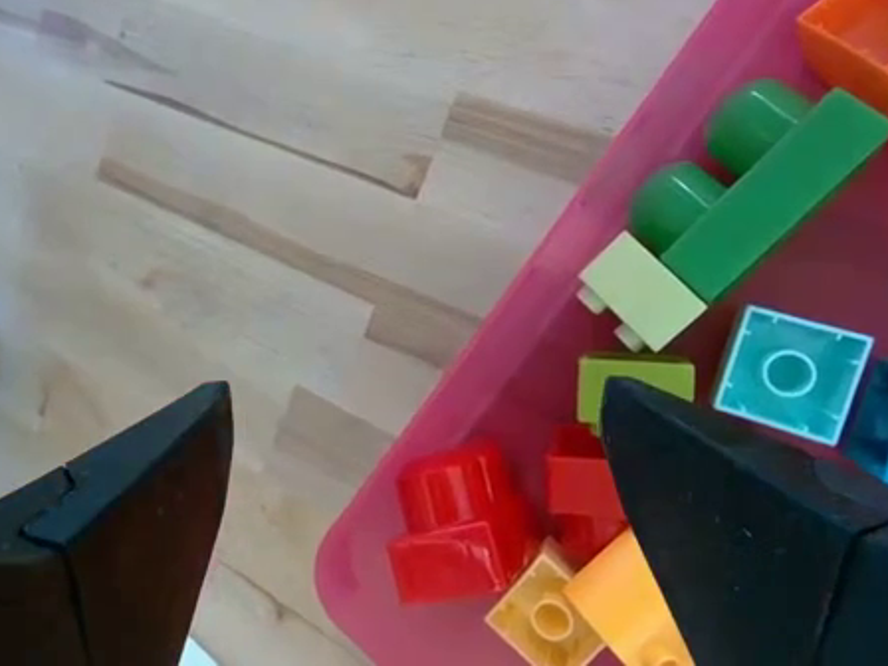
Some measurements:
<question>In the camera's view, shifting the gripper which way, right or left, would widen the sideways gap to the long green brick seen at [843, 131]?</question>
<answer>left</answer>
<question>If a wipe transition reveals the image starting from the right edge, is the gripper revealed before or after the long green brick seen at [843, 131]?</question>
<answer>after</answer>
